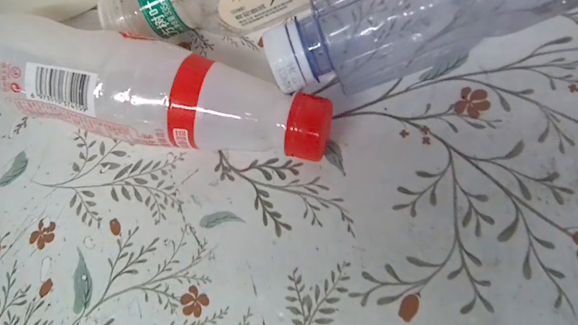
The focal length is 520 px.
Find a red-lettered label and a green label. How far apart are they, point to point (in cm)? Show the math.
Red-lettered label: at (194, 69), depth ≈ 25.8 cm
Green label: at (158, 11), depth ≈ 29.2 cm
Offset across the image ≈ 4.0 cm
Depth offset = 29.2 - 25.8 = 3.4 cm
Straight-line distance = sqrt(offset across the image^2 + depth offset^2) = sqrt(4.0^2 + 3.4^2) = 5.2 cm
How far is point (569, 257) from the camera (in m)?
0.212
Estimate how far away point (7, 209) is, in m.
0.316
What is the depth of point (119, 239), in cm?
28.3
